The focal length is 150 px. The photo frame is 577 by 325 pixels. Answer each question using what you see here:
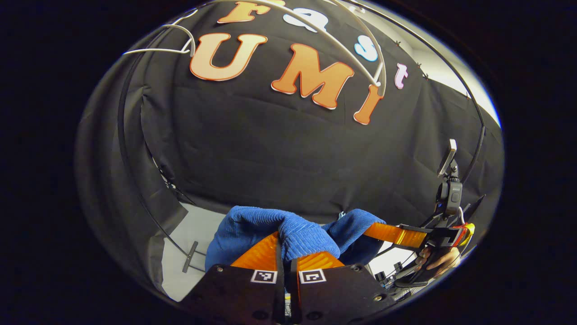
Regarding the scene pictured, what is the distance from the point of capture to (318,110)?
0.617 metres

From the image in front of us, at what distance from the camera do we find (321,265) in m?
0.078

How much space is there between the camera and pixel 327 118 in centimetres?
64.0

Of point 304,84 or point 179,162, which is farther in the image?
point 179,162

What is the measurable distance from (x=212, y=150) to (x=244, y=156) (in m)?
0.184

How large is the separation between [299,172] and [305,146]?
18.9cm

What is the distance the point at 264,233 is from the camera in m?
0.143

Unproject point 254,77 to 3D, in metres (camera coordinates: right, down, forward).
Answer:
(-0.144, -0.423, 0.499)

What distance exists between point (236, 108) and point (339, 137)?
0.531 meters

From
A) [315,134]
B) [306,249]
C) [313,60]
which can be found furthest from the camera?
[315,134]

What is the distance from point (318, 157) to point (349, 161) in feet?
0.621

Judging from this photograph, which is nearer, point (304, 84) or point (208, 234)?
point (304, 84)

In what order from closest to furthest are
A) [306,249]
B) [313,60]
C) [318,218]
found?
[306,249] < [313,60] < [318,218]

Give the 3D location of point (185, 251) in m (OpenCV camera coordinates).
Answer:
(-0.634, 0.614, 0.563)

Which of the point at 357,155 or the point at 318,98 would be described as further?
the point at 357,155

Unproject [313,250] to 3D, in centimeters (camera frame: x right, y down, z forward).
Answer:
(2.0, 7.6, 9.3)

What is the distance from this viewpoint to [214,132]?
63.8cm

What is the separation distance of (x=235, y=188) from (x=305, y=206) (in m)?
0.538

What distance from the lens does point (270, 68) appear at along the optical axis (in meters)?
0.477

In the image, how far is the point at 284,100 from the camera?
0.591 metres

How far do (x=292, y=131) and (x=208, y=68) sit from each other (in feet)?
1.763

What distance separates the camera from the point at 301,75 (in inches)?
19.75

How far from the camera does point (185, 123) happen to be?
587 millimetres
